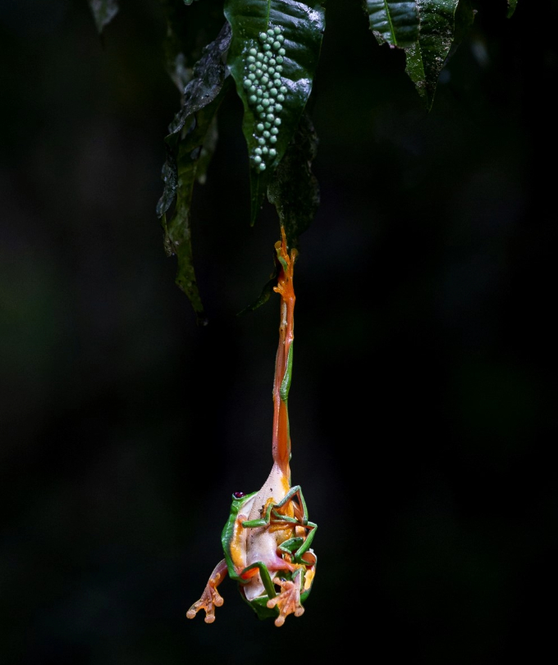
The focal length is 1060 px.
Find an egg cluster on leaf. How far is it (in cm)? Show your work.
Location: (266, 91)
Opposite edges: (262, 170), (269, 27)
Size in pixels = √((269 - 262)² + (170 - 27)²) = 143 px
Physical size ≈ 5.4 cm
Depth = focal length × physical size / size in pixels = 1060 × 5.4 / 143 = 40.0 cm
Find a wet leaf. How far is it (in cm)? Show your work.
Location: (191, 158)
Opposite edges: (198, 321), (226, 23)
Size in pixels = √((226 - 198)² + (321 - 23)²) = 299 px
Physical size ≈ 12.9 cm
Depth = focal length × physical size / size in pixels = 1060 × 12.9 / 299 = 45.7 cm
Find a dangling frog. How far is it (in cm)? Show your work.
Location: (268, 509)
Opposite edges: (262, 617), (281, 227)
Size in pixels = √((281 - 262)² + (617 - 227)²) = 390 px
Physical size ≈ 16.3 cm
Depth = focal length × physical size / size in pixels = 1060 × 16.3 / 390 = 44.3 cm
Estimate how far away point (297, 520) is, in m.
0.445
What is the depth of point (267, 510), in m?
0.441
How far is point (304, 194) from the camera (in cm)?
46.2
